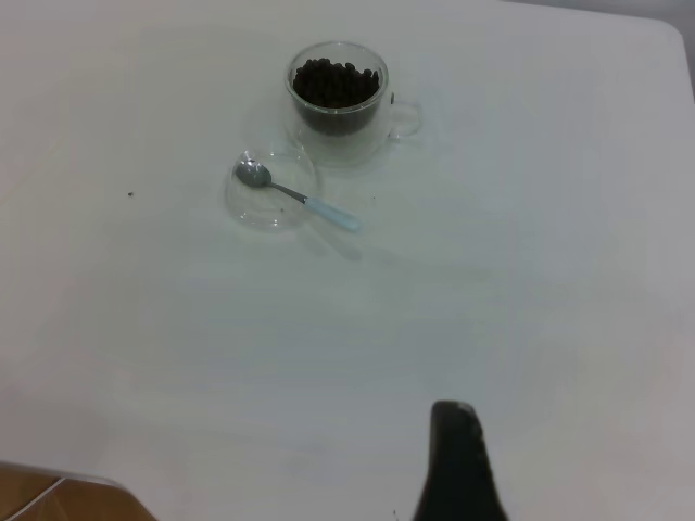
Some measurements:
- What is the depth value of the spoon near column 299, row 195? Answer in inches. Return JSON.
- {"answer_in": 22.8}
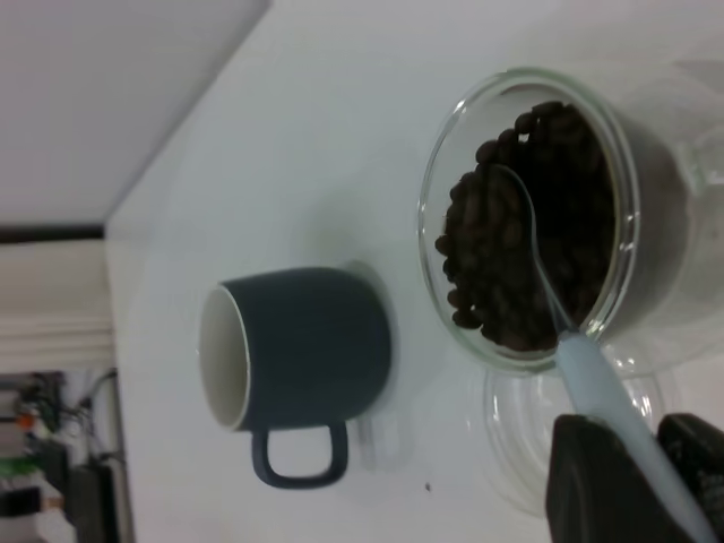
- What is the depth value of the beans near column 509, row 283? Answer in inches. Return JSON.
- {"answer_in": 8.6}
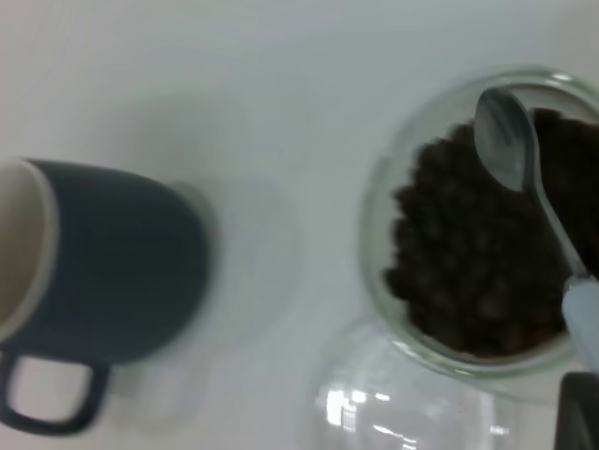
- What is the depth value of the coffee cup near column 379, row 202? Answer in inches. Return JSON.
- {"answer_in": 9.5}
